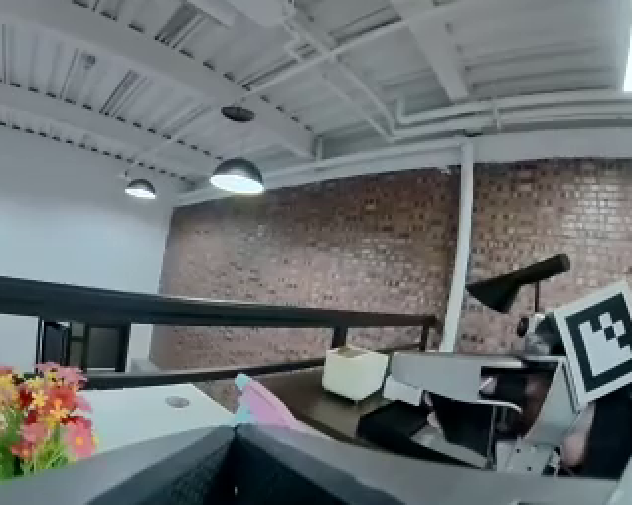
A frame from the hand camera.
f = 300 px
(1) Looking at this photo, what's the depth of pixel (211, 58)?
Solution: approx. 7.9 feet
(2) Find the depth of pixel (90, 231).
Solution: approx. 13.5 feet
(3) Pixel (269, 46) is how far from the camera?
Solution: approx. 7.5 feet
